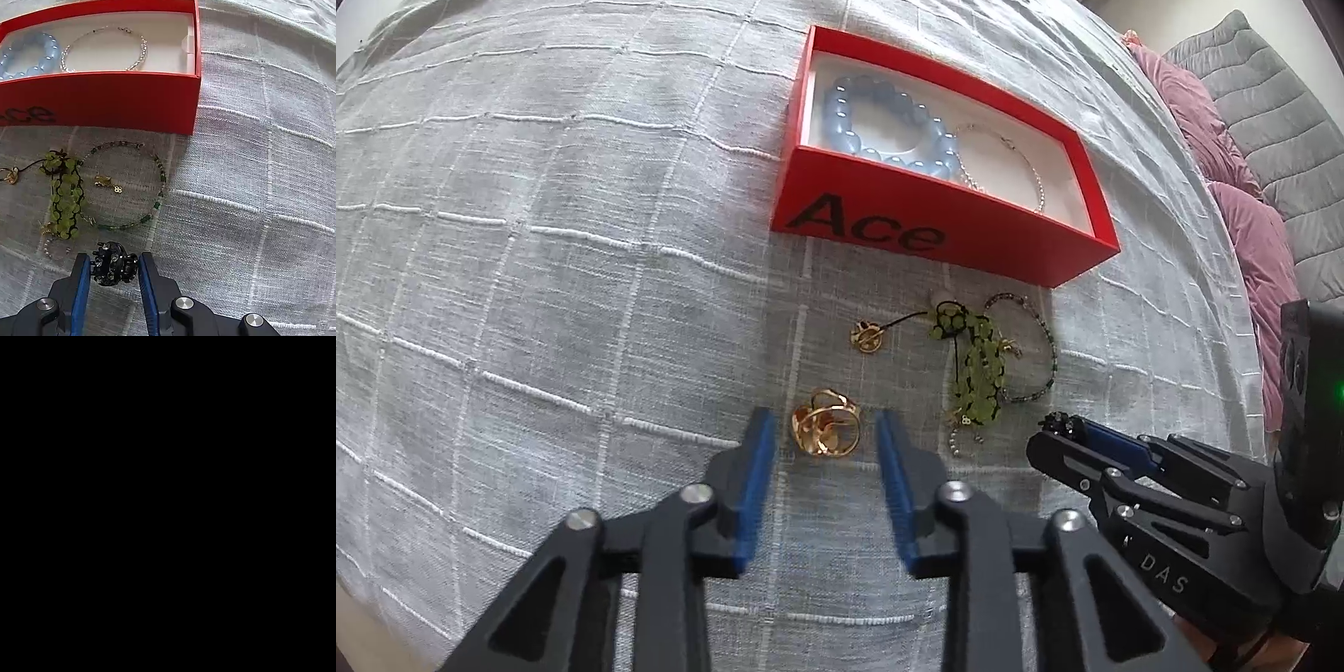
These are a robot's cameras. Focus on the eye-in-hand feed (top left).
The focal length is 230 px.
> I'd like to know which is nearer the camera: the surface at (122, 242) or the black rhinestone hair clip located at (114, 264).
The nearer one is the black rhinestone hair clip located at (114, 264).
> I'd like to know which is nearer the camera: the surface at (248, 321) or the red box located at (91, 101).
The nearer one is the surface at (248, 321).
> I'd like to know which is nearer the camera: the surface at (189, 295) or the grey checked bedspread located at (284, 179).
The nearer one is the surface at (189, 295).
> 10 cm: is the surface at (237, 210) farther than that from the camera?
Yes.
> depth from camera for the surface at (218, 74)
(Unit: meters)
The depth is 0.189 m.
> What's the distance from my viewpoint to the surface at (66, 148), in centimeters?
About 15.8 cm from the camera.
